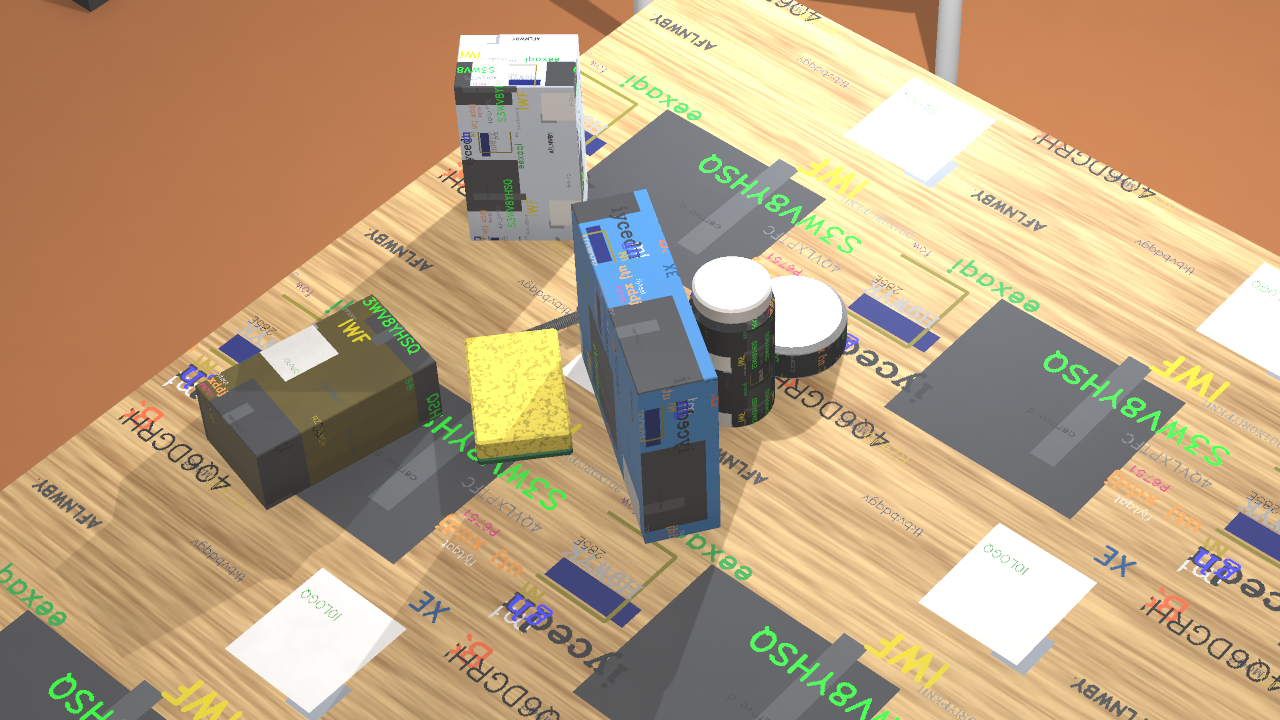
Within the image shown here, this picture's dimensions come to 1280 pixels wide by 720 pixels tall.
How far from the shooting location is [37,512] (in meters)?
2.075

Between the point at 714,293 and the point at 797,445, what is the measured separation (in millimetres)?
147

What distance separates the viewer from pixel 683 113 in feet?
7.725

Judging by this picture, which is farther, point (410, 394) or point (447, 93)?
point (447, 93)

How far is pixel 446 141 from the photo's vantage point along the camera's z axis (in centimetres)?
341.3

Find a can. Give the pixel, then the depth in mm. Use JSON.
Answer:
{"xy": [807, 326], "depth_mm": 2131}

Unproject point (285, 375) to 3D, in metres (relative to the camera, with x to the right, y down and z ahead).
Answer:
(-0.265, 0.012, 2.079)

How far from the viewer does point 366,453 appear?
210.0cm

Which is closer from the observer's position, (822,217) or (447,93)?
(822,217)

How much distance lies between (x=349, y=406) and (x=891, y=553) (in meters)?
0.413

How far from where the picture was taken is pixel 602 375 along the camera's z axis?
207.2cm

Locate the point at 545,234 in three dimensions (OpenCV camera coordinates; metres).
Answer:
(-0.076, -0.101, 2.249)

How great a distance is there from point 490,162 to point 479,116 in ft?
0.160

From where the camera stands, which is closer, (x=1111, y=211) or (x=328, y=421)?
(x=328, y=421)

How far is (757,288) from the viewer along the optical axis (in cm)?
202.9

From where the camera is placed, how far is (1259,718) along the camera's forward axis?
191.1 centimetres

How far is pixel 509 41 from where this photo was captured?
2170mm

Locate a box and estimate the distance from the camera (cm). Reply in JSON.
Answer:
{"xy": [521, 135], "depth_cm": 217.1}

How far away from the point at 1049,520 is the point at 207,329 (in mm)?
1424
